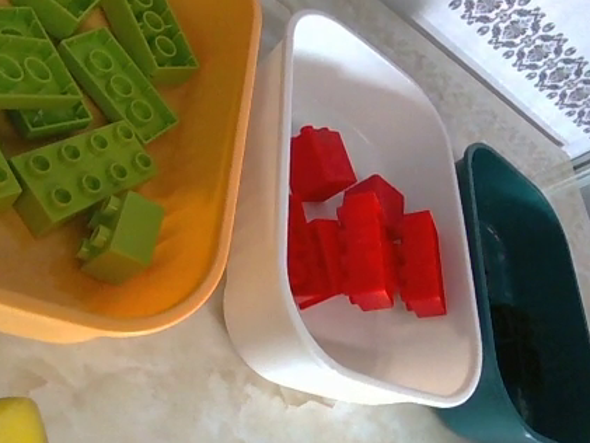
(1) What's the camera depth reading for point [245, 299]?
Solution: 270 millimetres
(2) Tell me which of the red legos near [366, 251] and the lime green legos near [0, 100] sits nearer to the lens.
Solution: the lime green legos
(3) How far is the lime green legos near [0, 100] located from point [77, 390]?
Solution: 122 millimetres
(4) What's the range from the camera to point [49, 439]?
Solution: 218 millimetres
